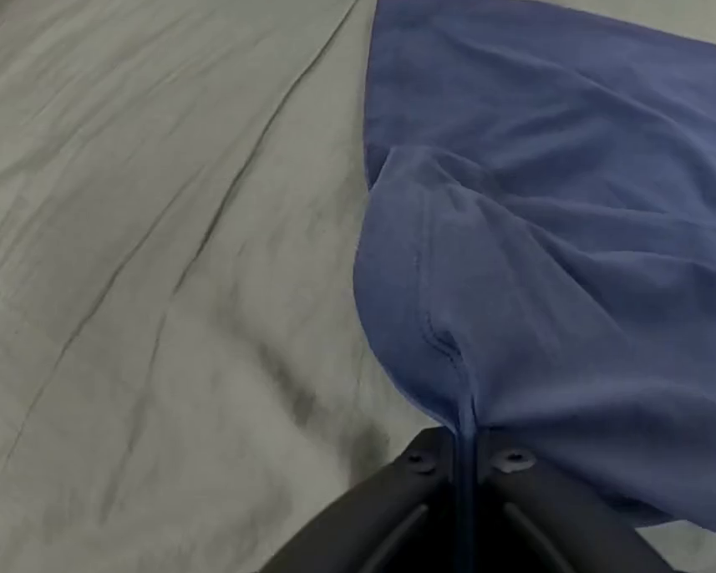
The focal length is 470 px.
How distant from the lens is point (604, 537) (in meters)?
0.061

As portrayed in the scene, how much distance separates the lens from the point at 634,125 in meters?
0.220

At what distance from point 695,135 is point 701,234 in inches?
2.77

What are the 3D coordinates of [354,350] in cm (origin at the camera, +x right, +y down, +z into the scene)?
(-0.2, 2.5, 18.5)

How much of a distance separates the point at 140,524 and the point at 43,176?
7.33 inches

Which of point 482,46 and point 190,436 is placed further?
point 482,46

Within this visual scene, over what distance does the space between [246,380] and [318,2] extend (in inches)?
9.44

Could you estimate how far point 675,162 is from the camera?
20.9cm

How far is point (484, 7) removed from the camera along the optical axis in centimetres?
26.2

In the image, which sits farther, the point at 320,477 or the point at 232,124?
the point at 232,124

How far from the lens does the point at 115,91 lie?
0.252m

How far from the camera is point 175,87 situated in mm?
249

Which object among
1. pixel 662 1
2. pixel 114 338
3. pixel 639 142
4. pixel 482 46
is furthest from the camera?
pixel 662 1

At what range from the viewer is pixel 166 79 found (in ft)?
0.831

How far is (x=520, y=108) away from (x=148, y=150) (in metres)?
0.199

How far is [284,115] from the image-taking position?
0.769 feet

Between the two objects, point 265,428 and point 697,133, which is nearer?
point 265,428

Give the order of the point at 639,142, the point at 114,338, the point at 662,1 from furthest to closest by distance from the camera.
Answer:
the point at 662,1, the point at 639,142, the point at 114,338

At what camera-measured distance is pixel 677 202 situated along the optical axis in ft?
0.657

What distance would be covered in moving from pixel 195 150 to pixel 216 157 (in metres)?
0.013

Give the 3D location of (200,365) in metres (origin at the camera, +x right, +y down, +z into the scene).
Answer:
(-0.064, 0.032, 0.186)

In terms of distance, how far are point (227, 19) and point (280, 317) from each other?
0.684 ft

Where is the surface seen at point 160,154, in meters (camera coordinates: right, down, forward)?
(-0.104, -0.065, 0.230)
